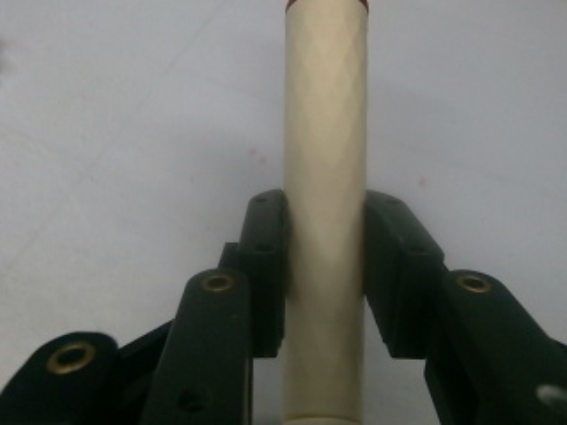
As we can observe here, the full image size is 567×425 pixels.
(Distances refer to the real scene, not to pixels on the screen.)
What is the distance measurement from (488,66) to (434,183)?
3.40 inches

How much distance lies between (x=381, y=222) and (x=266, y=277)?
0.096 ft

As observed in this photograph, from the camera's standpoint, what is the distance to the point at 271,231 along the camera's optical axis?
0.084m

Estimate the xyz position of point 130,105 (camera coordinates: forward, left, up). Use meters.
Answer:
(0.184, 0.073, 0.051)

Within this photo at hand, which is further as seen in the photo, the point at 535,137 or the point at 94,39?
the point at 94,39

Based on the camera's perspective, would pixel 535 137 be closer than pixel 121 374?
No

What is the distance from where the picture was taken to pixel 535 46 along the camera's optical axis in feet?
0.696

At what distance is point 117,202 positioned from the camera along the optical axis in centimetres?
15.9

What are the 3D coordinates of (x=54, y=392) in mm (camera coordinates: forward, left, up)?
(53, 31, -25)

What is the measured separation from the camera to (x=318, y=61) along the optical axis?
0.092 meters

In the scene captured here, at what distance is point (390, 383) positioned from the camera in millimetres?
130

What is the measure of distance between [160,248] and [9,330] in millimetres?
57

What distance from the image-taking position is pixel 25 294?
0.463ft

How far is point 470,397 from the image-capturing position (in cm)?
6.2

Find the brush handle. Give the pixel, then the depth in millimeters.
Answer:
(325, 177), 91 millimeters

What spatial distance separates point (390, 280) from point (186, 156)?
11.9cm

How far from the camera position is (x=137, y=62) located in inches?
7.75
